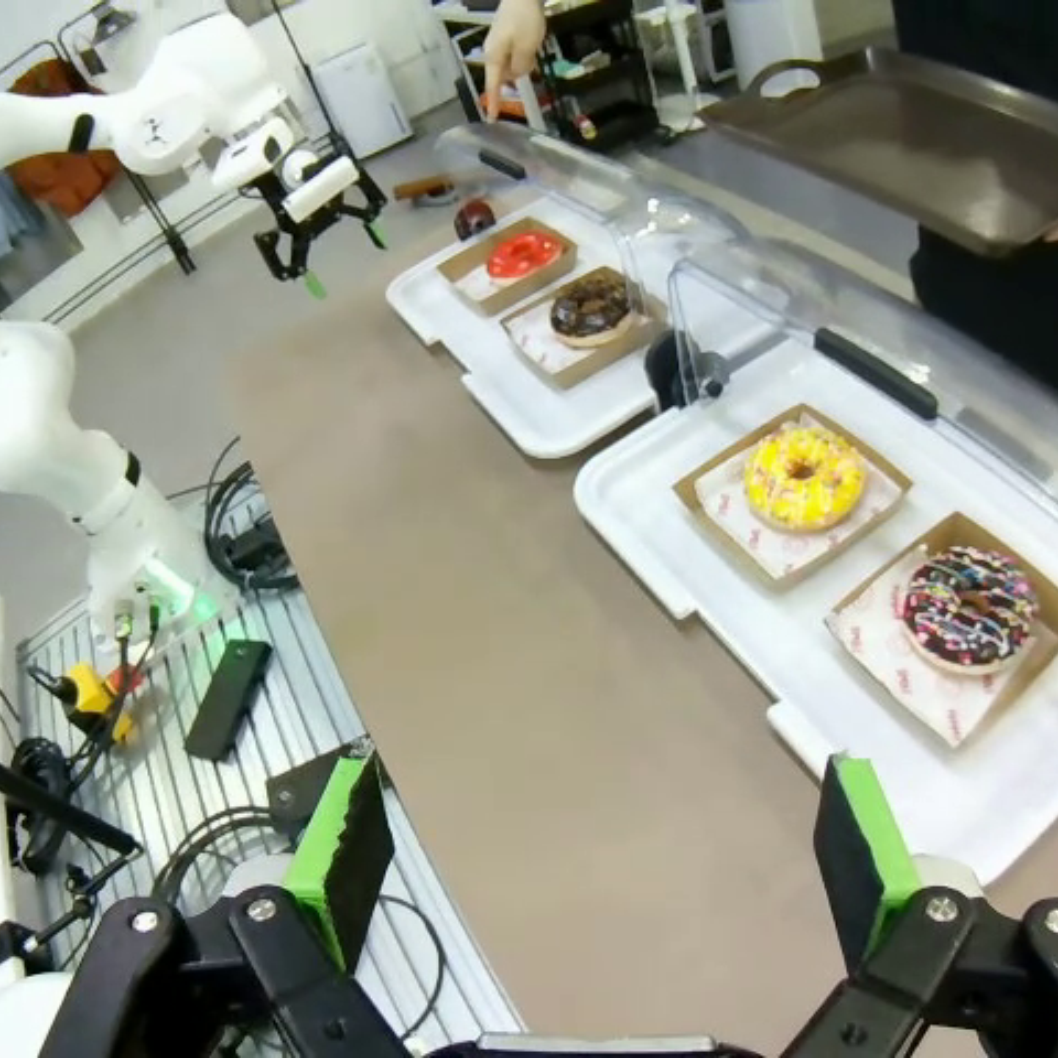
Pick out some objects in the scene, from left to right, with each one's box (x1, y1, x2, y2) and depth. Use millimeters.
- yellow plug: [66, 663, 134, 743]; 826 mm
- white tray with lid: [386, 126, 743, 461]; 626 mm
- brown cardboard box: [439, 218, 577, 317]; 977 mm
- red donut: [487, 231, 562, 280]; 919 mm
- brown cardboard box: [500, 267, 668, 390]; 786 mm
- chocolate sprinkle donut: [551, 276, 630, 339]; 818 mm
- yellow donut: [745, 428, 866, 531]; 605 mm

